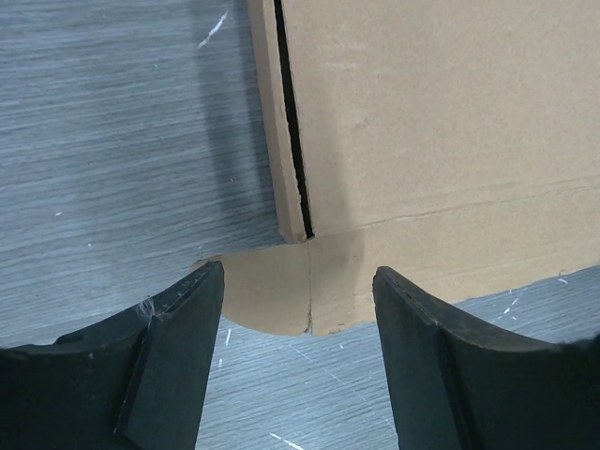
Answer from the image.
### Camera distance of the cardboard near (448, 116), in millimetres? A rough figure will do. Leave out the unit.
166

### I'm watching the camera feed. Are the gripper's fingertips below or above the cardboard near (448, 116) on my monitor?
below

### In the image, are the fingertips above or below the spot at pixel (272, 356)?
above

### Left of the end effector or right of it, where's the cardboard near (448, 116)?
right

